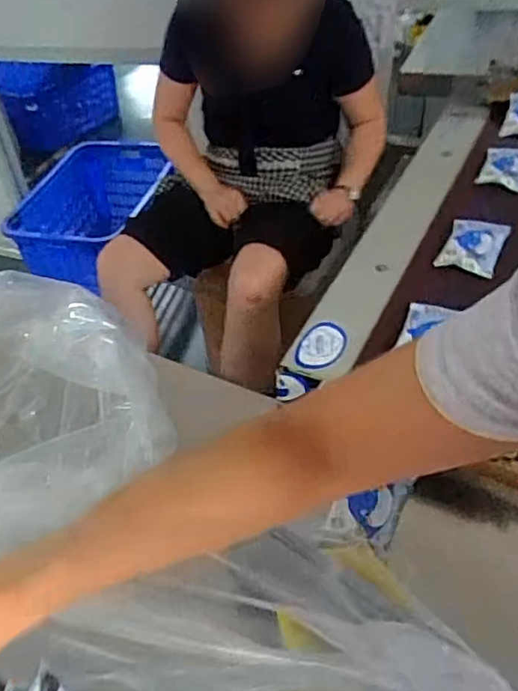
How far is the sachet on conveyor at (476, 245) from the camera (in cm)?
92.3
